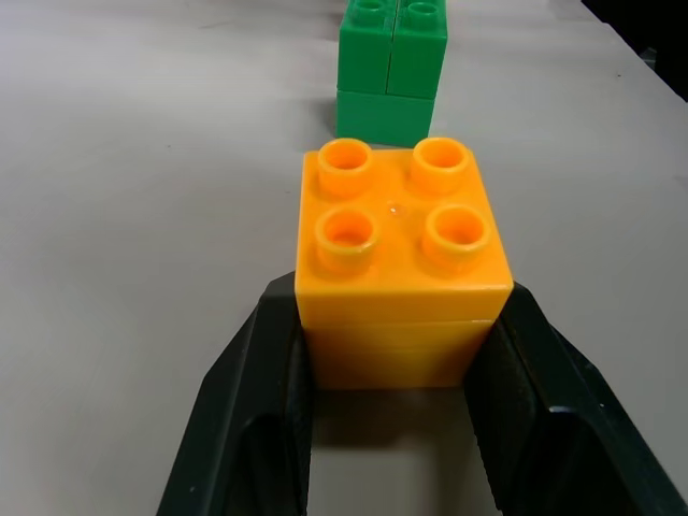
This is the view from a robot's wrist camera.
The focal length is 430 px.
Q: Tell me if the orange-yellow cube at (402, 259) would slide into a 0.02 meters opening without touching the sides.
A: No
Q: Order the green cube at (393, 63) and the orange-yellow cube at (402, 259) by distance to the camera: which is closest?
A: The orange-yellow cube
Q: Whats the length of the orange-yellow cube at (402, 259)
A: 0.047 meters
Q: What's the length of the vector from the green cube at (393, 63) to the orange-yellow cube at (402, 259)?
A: 0.081 meters
